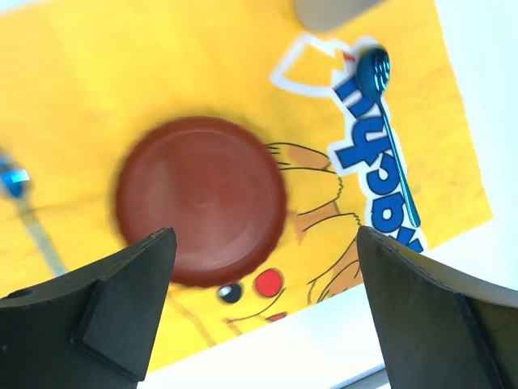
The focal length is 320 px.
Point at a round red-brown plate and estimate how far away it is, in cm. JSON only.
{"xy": [201, 198], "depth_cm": 33.0}
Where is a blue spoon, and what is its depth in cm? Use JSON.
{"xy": [392, 154], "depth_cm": 35.5}
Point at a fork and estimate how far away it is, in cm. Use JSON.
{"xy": [14, 178], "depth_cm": 30.2}
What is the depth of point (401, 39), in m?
0.34
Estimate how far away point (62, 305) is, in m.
0.07
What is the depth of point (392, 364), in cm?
10.8
